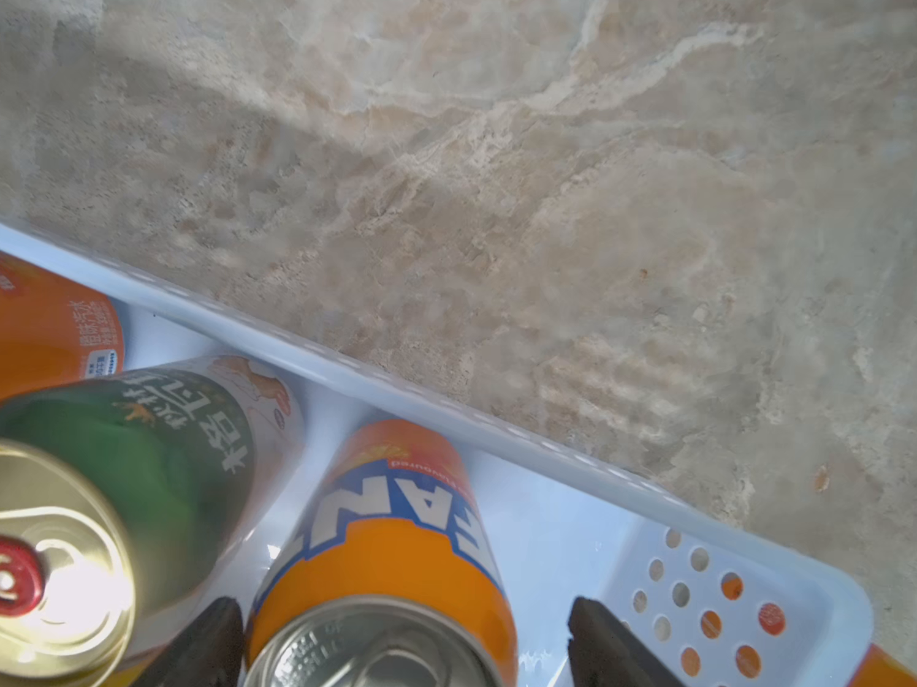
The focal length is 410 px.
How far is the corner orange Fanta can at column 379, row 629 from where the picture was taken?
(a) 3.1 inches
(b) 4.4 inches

a

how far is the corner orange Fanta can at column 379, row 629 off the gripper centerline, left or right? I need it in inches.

left 0.2 inches

